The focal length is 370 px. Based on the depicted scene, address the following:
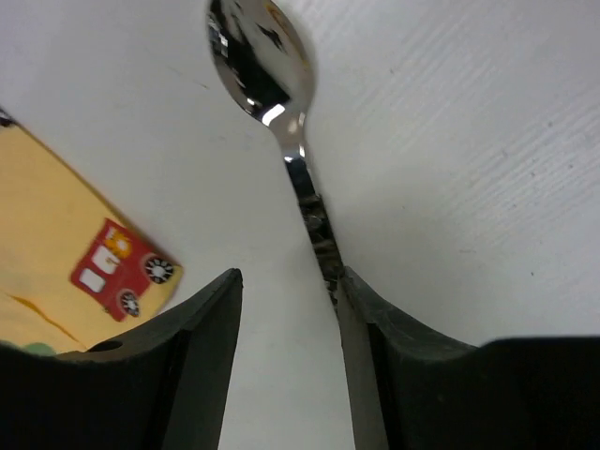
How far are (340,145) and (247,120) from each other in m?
0.05

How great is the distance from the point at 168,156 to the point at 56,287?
0.14 metres

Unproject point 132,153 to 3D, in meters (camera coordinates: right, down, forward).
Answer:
(-0.097, -0.043, 0.210)

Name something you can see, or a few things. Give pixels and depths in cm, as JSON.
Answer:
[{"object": "metal spoon", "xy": [262, 65], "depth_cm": 16.6}]

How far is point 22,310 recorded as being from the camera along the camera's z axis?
0.28m

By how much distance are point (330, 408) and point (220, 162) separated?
0.588 ft

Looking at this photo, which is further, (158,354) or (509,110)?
(509,110)

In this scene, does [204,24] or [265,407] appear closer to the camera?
[204,24]

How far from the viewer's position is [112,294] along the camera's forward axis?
25.5 centimetres

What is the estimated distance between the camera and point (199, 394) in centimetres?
9.1

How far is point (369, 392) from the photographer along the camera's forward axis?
8.4 centimetres

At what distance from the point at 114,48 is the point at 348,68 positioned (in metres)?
0.12

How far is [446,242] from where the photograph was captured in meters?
0.19

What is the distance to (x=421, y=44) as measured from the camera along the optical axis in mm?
160

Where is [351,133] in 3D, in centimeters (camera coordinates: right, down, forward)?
(2.4, -4.6, 18.1)

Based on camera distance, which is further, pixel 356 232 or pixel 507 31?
pixel 356 232

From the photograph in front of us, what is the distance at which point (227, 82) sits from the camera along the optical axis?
173 mm

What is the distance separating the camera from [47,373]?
0.04 meters
